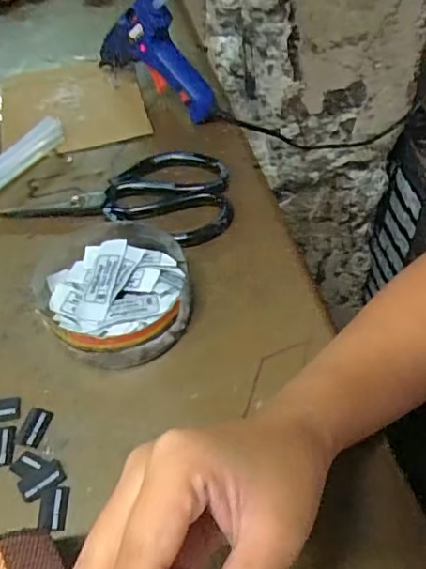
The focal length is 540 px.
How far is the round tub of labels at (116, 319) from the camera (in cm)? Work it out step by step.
Opposite edges: (33, 296), (193, 296)
True size ≈ 10.8 cm
Size in pixels = 193 − 33 = 160 px
Distance from the camera = focal length × true size / size in pixels = 540 × 10.8 / 160 = 36.5 cm
